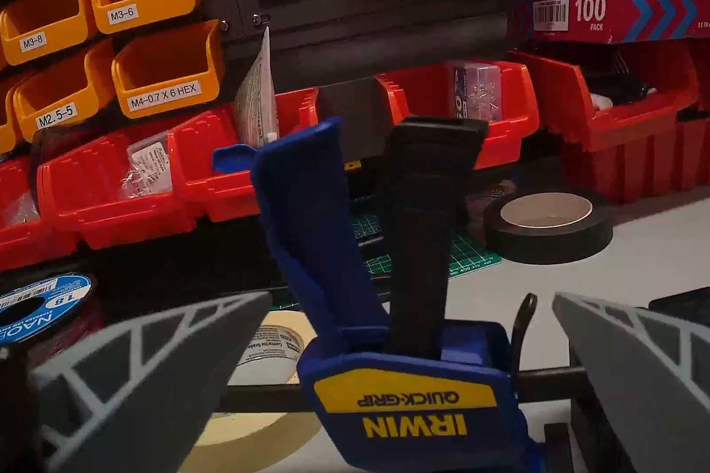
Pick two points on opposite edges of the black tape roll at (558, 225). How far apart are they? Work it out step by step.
Physical span ≈ 10.2 cm
Edge pixels: (484, 231), (612, 221)
Span in pixels = √((612 − 484)² + (231 − 221)²) = 128 px
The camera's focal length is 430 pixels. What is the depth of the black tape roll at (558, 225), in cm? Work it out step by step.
Distance from the camera = focal length × physical span / span in pixels = 430 × 10.2 / 128 = 34.3 cm
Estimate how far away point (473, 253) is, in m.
0.372
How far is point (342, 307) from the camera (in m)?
0.144
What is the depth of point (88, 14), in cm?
33.4
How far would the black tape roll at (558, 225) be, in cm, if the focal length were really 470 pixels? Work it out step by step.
Distance from the camera = focal length × physical span / span in pixels = 470 × 10.2 / 128 = 37.5 cm
